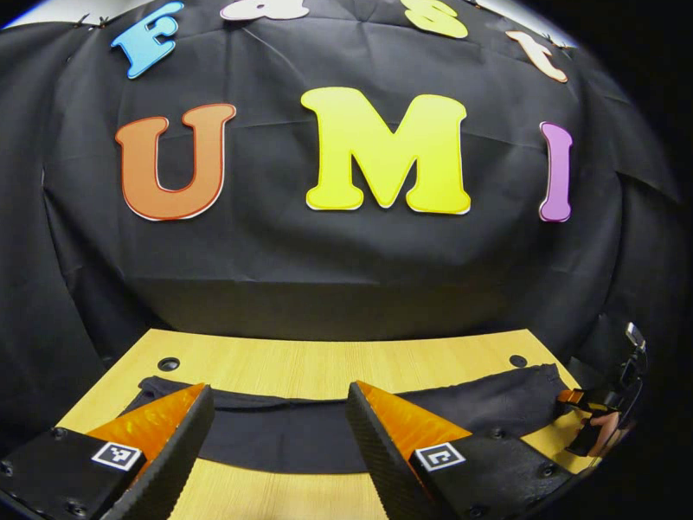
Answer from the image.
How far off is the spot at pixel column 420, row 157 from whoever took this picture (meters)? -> 0.512 m from the camera.
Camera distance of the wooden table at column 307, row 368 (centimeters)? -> The depth is 53.3 cm.
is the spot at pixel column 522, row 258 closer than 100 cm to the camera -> yep
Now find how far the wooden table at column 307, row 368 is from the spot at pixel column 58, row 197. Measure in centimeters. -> Looks like 83.6 cm.
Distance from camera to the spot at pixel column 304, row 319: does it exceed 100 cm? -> nope
